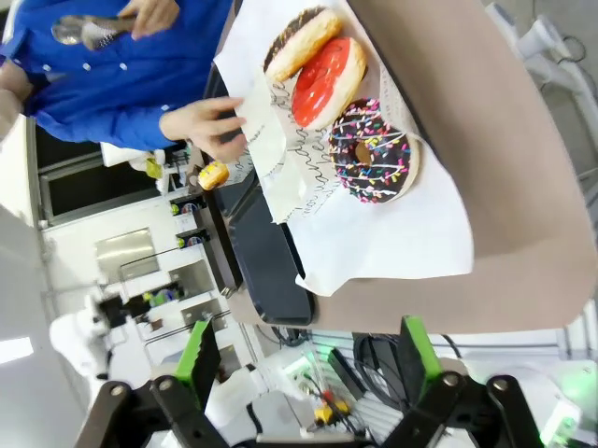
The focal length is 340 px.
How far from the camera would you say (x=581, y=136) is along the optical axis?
328mm

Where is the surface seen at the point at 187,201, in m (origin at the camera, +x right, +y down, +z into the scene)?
(-0.330, -0.087, 0.956)

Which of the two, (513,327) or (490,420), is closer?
(490,420)

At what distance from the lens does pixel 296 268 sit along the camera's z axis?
57.2cm

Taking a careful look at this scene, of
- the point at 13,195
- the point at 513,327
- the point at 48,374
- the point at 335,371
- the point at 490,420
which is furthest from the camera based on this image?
the point at 13,195

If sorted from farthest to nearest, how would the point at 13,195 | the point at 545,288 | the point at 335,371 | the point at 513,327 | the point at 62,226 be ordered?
the point at 62,226
the point at 13,195
the point at 335,371
the point at 513,327
the point at 545,288

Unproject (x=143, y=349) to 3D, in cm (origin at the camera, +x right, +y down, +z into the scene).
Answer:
(-156.8, 119.4, 300.6)

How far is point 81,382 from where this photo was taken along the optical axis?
8.080ft

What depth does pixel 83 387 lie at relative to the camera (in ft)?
8.014

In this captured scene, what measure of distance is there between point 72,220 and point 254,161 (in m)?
3.424

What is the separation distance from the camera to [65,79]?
58.9 cm

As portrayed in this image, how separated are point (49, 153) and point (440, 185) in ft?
12.770

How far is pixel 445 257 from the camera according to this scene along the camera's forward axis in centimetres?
23.6

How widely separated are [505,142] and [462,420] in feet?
0.653

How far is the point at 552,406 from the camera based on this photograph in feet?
1.018

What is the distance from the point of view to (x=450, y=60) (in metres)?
0.224

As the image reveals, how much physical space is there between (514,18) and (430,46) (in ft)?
0.847

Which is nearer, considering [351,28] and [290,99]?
[351,28]

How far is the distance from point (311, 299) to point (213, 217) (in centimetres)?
46.9

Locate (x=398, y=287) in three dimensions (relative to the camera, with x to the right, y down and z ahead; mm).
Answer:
(110, 64, 362)

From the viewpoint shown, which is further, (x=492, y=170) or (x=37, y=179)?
(x=37, y=179)

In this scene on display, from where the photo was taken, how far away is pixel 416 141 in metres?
0.258
